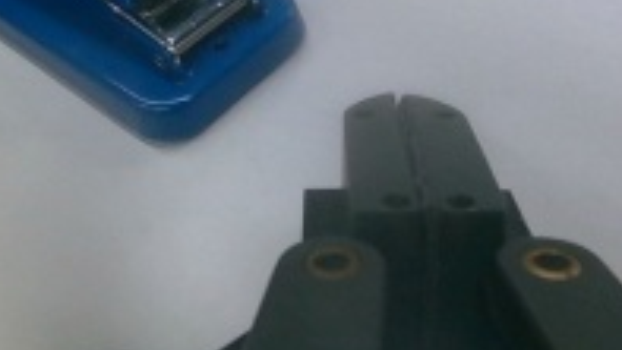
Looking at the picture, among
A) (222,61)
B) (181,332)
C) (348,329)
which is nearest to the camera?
(348,329)

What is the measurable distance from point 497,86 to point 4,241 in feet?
0.368

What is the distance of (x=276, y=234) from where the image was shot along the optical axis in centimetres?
14.1

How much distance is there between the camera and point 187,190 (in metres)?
0.147

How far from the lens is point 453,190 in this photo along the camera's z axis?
0.081 m

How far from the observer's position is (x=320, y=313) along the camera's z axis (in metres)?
0.064

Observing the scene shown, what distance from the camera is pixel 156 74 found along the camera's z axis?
0.492 feet

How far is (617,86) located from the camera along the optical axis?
0.158m

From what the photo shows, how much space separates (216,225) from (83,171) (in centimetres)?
3.3

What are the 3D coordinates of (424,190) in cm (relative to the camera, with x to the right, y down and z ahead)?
(1.3, 0.2, 8.1)

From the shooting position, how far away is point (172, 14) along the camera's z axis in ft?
0.487

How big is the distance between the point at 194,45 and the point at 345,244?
0.087 m

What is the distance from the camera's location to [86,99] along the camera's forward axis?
0.529ft

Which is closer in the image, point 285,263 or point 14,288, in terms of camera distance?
point 285,263

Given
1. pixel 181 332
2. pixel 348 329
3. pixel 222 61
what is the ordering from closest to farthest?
pixel 348 329
pixel 181 332
pixel 222 61

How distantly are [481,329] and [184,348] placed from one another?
68mm

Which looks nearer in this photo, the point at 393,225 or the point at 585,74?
the point at 393,225

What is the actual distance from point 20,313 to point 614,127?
0.425ft

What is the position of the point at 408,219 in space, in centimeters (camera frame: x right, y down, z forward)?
(1.1, 0.5, 7.8)

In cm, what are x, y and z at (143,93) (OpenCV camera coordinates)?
(-3.6, -1.8, 14.8)

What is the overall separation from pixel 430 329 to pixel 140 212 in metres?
0.082

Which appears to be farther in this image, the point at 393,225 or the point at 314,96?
the point at 314,96

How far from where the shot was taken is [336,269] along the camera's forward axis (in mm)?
73
